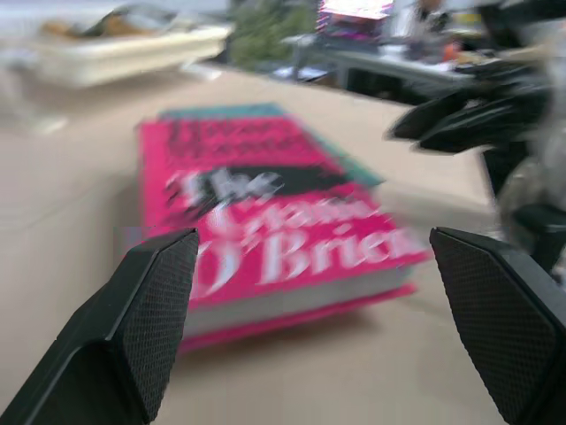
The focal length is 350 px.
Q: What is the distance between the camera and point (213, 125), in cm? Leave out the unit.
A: 34.5
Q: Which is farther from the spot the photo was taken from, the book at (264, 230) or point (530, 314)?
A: book at (264, 230)
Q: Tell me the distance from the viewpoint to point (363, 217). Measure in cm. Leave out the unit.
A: 23.2
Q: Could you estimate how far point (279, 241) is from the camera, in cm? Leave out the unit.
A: 20.4
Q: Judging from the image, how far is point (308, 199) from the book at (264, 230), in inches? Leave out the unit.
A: 1.9
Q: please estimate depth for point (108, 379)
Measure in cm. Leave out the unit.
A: 5.8
